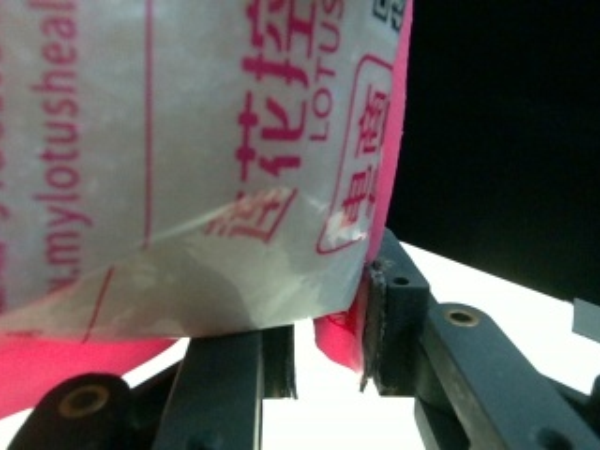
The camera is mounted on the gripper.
Let me know the depth of the point at <585, 374>. Report lengths in mm. Answer: 195
What's the depth to the point at <563, 345>? Report lengths in mm. Answer: 215
The point at <417, 315> or the point at <576, 329>: which one is farther away from the camera? Answer: point at <576, 329>
In this photo, does the point at <225, 347> lie less than 150 millimeters from the point the shot was taken from? Answer: Yep.
Pick the nearer of the point at <505, 432> and the point at <570, 345>. Answer: point at <505, 432>
